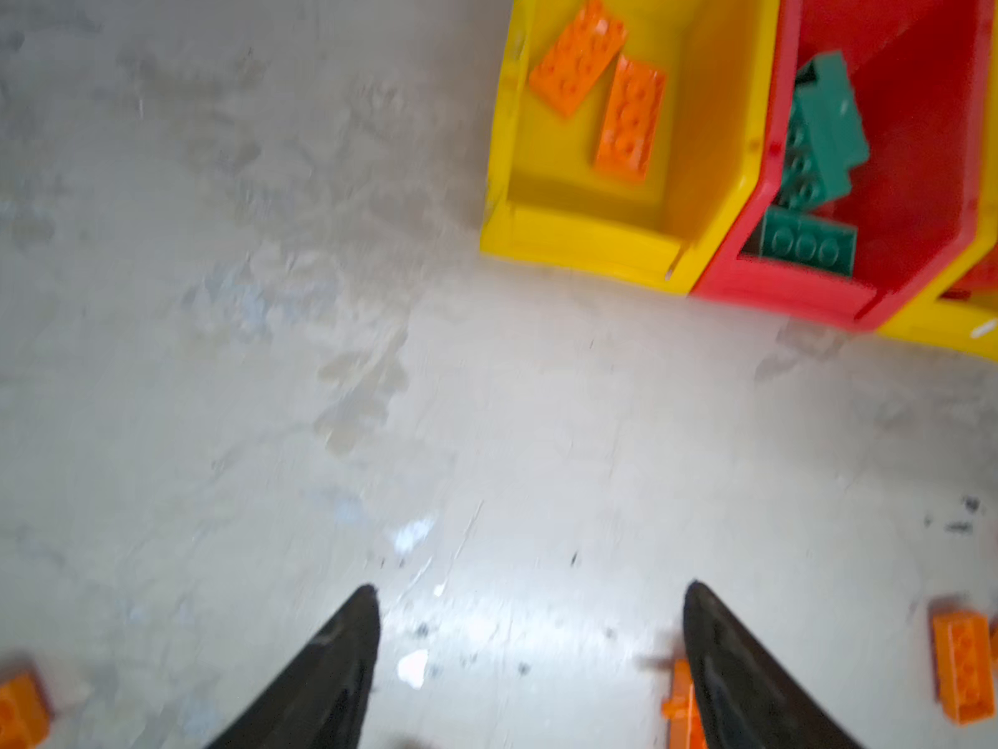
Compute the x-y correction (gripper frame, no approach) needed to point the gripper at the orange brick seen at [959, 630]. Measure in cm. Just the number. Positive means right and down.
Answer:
[29.5, 19.4]
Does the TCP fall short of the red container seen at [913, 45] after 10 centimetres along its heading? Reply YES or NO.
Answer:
YES
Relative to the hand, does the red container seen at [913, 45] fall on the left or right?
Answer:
right
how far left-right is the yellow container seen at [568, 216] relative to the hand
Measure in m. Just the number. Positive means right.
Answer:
0.022
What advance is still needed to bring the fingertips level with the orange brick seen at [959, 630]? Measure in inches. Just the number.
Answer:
4.5
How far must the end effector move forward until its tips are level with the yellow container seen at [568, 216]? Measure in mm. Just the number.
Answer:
158
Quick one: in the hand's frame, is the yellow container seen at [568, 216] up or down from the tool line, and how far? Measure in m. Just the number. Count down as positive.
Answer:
-0.054
